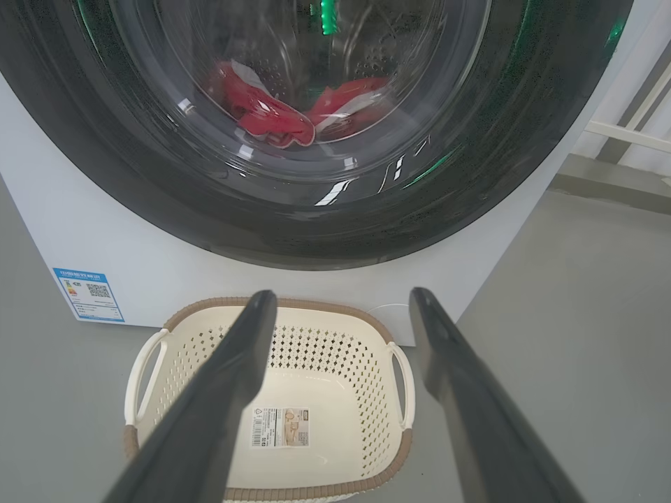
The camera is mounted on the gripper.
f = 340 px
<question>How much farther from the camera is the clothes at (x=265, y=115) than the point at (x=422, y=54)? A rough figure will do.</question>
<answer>6 cm</answer>
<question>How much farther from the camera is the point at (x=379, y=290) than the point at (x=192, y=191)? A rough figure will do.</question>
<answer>16 cm</answer>
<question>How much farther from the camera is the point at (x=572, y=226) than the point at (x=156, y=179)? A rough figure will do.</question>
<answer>73 cm</answer>
